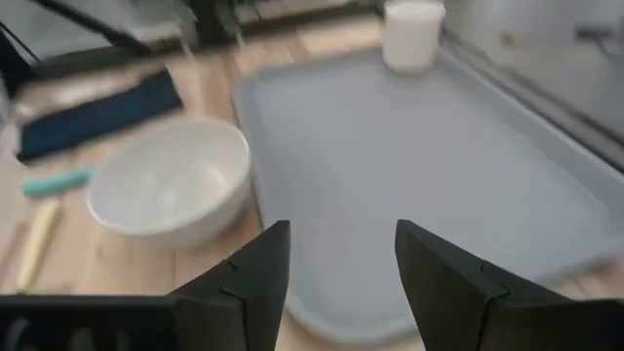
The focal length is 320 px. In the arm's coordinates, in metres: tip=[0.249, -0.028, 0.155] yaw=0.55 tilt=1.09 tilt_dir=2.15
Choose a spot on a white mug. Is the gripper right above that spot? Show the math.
White mug: at (414, 35)
Where the gripper would land: below the image
Error right in the image ≈ 0.130 m
Error up in the image ≈ 0.408 m
Image right, in the arm's axes = (cos(yaw), sin(yaw)) = (cos(0.55), sin(0.55)) = (0.853, 0.523)
Image up, in the arm's axes = (-sin(yaw), cos(yaw)) = (-0.523, 0.853)
Move = error right × image right + error up × image up = 0.130 × (0.853, 0.523) + 0.408 × (-0.523, 0.853) = (-0.102, 0.416) m
New position = tip + move = (0.249, -0.028) + (-0.102, 0.416) = (0.147, 0.388) m
Length of the move = √((-0.102)² + 0.416²) = 0.428 m
Lined up (within 0.02 m)? 0.428 ≥ 0.02, so no
